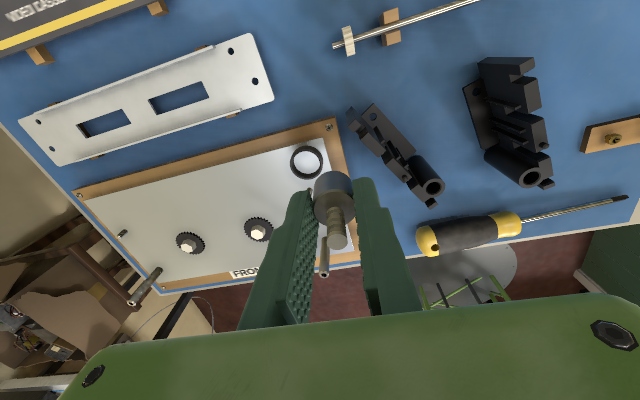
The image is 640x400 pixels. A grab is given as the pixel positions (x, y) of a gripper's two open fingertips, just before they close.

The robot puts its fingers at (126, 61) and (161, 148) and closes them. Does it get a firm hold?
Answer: Yes

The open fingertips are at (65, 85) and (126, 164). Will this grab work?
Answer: No

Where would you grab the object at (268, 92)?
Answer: [[115, 67], [165, 145]]

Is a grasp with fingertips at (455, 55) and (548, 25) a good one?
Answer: No

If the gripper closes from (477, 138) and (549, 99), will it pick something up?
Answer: Yes

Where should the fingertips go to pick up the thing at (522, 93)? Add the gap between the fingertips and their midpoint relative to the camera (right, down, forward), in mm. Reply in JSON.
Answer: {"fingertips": [[479, 150], [555, 120]], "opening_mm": 55, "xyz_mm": [158, -52, 191]}

